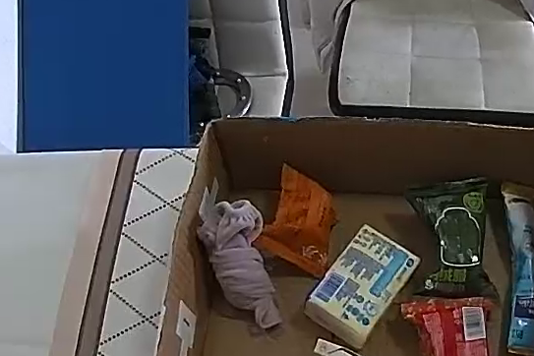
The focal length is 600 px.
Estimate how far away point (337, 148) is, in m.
0.574
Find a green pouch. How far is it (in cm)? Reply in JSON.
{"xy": [451, 239], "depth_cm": 54.4}
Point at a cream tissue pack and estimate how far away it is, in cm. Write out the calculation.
Location: (361, 282)
Opposite edges: (330, 329), (392, 240)
Size in the image = √((392 − 330)² + (329 − 240)²) = 108 px
True size ≈ 10.1 cm
Distance = focal length × true size / size in the image = 600 × 10.1 / 108 = 56.1 cm
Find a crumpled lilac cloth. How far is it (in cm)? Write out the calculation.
Location: (238, 258)
Opposite edges: (224, 199), (246, 314)
Size in the image = √((246 − 224)² + (314 − 199)²) = 117 px
True size ≈ 10.9 cm
Distance = focal length × true size / size in the image = 600 × 10.9 / 117 = 55.9 cm
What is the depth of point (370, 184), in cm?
61.6
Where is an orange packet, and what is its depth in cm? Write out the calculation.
Location: (297, 220)
Opposite edges: (289, 265), (316, 182)
Size in the image = √((316 − 289)² + (265 − 182)²) = 87 px
True size ≈ 8.3 cm
Distance = focal length × true size / size in the image = 600 × 8.3 / 87 = 57.2 cm
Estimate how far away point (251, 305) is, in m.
0.541
